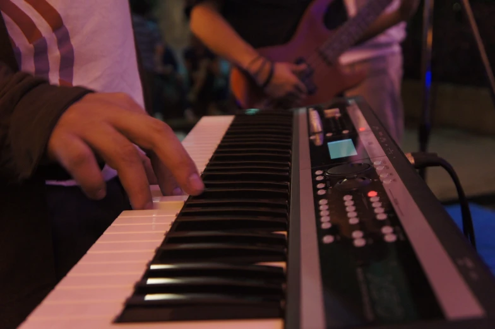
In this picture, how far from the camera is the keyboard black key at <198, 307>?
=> Close to 367 millimetres.
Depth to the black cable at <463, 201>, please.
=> Somewhere near 586 millimetres.
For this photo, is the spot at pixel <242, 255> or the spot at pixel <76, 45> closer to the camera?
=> Should be the spot at pixel <242, 255>.
